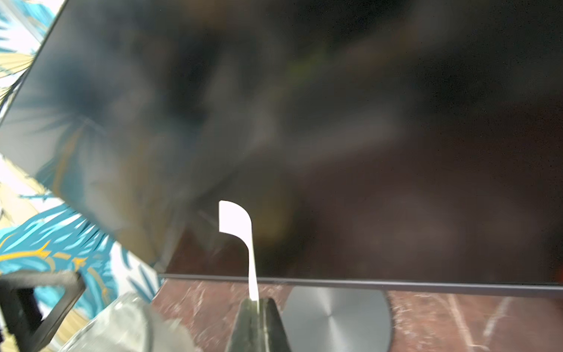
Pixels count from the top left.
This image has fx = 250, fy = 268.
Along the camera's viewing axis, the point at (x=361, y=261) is 271 mm out.
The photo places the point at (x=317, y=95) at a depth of 158 mm.
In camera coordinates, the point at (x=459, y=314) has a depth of 400 mm.
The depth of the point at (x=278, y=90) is 161 mm.
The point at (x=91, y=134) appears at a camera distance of 243 mm.
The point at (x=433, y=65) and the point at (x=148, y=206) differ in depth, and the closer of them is the point at (x=433, y=65).
